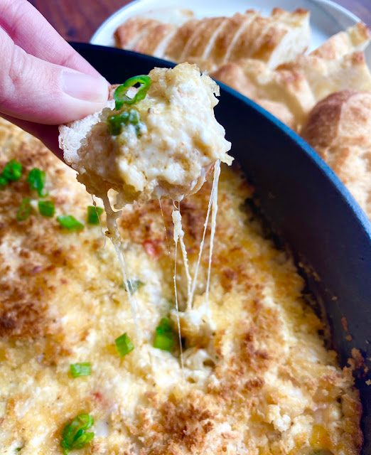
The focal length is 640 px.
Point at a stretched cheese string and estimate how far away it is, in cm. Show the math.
Position in the image: (175, 241)
Edge pixels: (174, 202), (183, 373)
Size in the image = √((183 − 174)² + (373 − 202)²) = 171 px
True size ≈ 5.8 cm
Depth = focal length × true size ÷ size in the image = 640 × 5.8 ÷ 171 = 21.7 cm
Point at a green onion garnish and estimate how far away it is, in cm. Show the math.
Position in the image: (126, 86)
Edge pixels: (115, 102), (150, 78)
Size in the image = √((150 − 115)² + (102 − 78)²) = 42 px
True size ≈ 1.3 cm
Depth = focal length × true size ÷ size in the image = 640 × 1.3 ÷ 42 = 19.8 cm
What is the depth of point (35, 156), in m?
0.307
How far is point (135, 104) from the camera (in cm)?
20.5
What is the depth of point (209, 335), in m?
0.267
